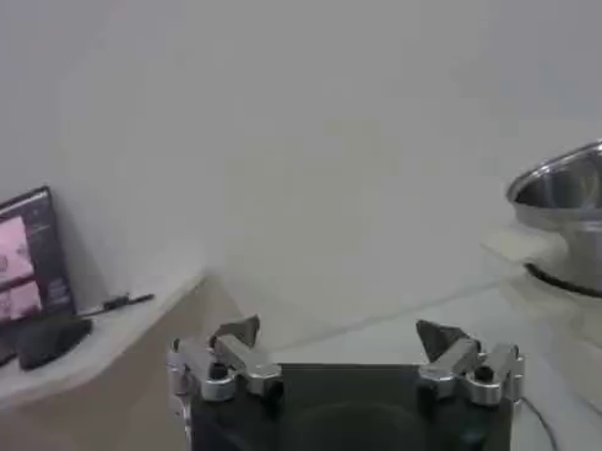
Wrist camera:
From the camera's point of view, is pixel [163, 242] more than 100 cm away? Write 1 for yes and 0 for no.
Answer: 0
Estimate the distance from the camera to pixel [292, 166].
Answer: About 71.9 cm.
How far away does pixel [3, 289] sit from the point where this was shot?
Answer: About 82.8 cm.
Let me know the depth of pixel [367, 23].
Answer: About 63.7 cm.
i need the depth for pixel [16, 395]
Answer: About 47.4 cm.
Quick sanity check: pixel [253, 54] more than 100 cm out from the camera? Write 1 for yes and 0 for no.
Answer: 0
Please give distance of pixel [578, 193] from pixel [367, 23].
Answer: About 40.0 cm.
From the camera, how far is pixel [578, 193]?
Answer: About 46.4 cm.
